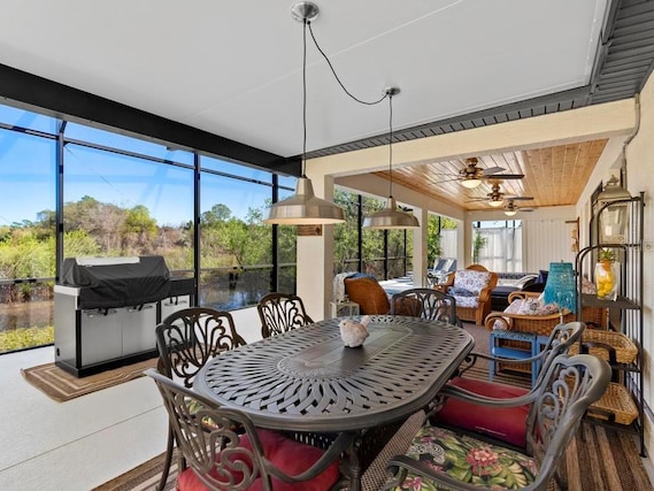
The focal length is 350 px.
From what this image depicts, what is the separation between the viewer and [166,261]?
4765 mm

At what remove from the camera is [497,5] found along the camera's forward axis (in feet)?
6.02

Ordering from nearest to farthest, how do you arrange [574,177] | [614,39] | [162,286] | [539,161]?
[614,39]
[162,286]
[539,161]
[574,177]

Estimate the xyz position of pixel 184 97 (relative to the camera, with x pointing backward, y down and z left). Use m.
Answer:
(-2.94, -1.25, 1.21)

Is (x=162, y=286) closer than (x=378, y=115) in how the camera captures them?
No

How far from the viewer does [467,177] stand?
4848 millimetres

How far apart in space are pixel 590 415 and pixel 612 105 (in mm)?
2458

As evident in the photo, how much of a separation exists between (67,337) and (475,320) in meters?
5.86

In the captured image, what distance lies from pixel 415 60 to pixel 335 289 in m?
3.88

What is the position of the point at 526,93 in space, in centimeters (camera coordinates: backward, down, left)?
(-290, -124, -163)

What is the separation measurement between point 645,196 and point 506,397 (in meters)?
1.78

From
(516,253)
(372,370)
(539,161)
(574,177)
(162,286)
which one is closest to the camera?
(372,370)

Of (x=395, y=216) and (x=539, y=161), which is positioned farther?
(x=539, y=161)

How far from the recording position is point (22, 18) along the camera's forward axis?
190cm

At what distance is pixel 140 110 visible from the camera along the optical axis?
3232 millimetres

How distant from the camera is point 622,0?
5.79 feet

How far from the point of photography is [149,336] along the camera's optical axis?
415cm

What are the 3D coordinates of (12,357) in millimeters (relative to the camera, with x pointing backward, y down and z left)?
(-3833, 1242, 3510)

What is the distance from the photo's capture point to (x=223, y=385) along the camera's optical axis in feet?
5.08

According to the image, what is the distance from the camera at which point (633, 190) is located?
2.93 metres

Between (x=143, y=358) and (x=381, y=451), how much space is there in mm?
3049

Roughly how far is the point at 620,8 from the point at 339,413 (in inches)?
93.8

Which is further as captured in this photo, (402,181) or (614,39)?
(402,181)
